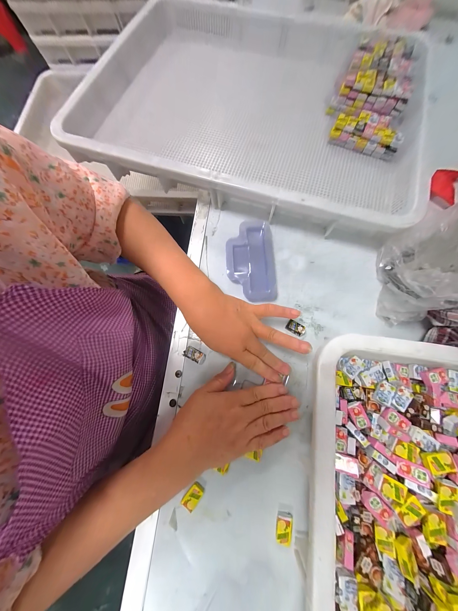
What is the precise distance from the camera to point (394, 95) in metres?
0.34

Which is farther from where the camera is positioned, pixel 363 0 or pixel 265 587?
pixel 363 0

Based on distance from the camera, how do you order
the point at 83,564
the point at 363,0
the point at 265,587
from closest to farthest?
the point at 83,564, the point at 265,587, the point at 363,0

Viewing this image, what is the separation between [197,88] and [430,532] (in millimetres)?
957

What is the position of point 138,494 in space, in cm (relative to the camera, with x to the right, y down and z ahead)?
(-9.4, 19.5, 20.4)

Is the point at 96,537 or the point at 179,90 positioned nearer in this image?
the point at 96,537

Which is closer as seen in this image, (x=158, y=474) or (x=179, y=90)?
(x=158, y=474)

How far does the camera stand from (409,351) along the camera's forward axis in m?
0.22

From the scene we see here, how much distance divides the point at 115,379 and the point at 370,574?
1.012 ft

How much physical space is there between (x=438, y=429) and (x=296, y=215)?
342mm

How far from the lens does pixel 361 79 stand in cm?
34.9

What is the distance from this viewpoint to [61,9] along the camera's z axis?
507 mm

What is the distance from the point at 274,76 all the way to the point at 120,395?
0.76 m

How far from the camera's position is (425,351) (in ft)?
0.73

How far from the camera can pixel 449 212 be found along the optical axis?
0.747 feet

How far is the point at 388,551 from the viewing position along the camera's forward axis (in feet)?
0.65

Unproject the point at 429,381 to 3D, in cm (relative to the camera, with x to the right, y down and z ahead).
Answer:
(23.2, 8.8, 22.8)

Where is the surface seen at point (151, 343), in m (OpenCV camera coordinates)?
(-0.125, 0.061, 0.316)

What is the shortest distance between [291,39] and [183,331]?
63.3cm

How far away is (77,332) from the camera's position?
0.18 meters

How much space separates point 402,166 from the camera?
348 mm

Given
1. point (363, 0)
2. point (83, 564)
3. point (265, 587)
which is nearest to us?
point (83, 564)

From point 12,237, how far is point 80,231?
0.314ft
